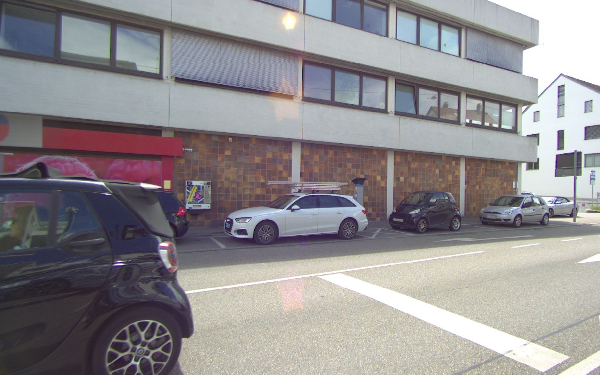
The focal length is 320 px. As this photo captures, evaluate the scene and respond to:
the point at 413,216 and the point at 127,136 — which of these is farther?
the point at 413,216

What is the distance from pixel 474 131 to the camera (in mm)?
18313

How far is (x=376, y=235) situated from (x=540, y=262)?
4807 millimetres

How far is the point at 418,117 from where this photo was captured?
1730 centimetres

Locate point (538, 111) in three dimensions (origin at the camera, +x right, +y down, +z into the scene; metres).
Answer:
(32.51, -9.96, 43.88)

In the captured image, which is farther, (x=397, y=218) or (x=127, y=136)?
(x=397, y=218)

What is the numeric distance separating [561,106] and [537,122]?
3229 mm

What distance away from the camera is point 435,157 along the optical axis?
705 inches

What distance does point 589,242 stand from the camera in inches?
371

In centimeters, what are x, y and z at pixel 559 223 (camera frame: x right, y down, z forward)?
(1271, 171, 1580)

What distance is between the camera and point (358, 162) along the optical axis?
15625 millimetres

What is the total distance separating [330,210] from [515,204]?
10.4 meters

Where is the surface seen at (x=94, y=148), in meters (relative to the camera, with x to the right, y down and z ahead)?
(-6.92, -1.25, 10.93)

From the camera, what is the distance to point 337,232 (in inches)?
406

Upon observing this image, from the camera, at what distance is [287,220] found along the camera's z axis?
939cm

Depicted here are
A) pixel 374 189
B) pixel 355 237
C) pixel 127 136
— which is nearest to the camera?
pixel 355 237

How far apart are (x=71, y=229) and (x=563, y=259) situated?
8969 mm

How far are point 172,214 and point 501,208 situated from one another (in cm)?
1631

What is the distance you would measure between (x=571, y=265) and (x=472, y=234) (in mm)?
4951

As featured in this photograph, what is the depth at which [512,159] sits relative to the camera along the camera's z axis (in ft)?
67.9

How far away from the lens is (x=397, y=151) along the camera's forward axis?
54.8 feet

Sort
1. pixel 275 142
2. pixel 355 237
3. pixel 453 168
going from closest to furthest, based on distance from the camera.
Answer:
pixel 355 237, pixel 275 142, pixel 453 168

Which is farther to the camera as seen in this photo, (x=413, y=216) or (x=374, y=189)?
(x=374, y=189)
